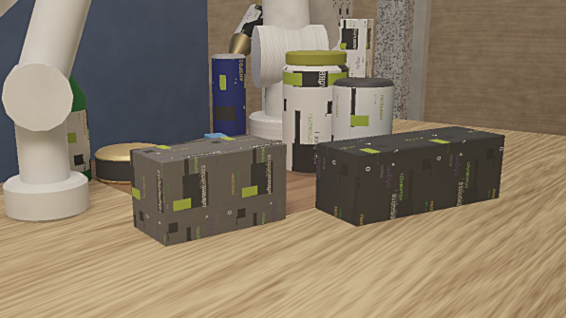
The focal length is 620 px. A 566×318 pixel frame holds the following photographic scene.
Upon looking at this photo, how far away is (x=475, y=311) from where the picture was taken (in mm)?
419

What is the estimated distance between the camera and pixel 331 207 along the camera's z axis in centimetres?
61.4

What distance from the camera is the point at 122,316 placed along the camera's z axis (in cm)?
40.0

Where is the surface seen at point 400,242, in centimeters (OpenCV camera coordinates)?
(10.1, 7.3, 54.6)

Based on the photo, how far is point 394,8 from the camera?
235.7 cm

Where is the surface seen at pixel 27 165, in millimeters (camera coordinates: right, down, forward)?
(-248, 6, 585)

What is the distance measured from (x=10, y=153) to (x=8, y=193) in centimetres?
56.1

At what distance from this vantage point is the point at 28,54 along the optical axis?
0.567 m

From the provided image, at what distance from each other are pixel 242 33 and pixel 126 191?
0.752 m

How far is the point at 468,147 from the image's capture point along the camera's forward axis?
64.2cm

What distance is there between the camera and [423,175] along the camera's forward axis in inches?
24.25

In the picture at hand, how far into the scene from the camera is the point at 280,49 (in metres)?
0.951

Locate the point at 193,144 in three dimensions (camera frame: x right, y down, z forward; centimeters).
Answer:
(-8.4, -1.3, 57.8)

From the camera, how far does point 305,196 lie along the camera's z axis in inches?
26.81
